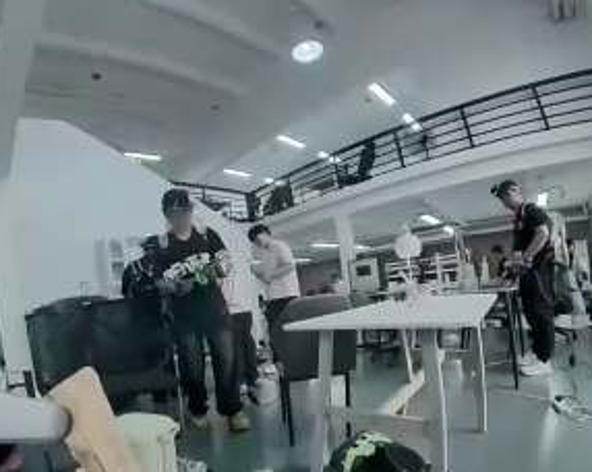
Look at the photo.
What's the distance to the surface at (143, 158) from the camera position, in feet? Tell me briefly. The camera is 25.1ft from the surface at (143, 158).
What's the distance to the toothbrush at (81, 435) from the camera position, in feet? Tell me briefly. The camera is 0.4ft from the toothbrush at (81, 435).
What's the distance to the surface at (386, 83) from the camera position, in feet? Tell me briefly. The camera is 21.0ft from the surface at (386, 83).
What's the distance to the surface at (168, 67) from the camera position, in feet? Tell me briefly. The camera is 18.8ft from the surface at (168, 67).
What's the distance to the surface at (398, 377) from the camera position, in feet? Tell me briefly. The camera is 8.8ft from the surface at (398, 377).
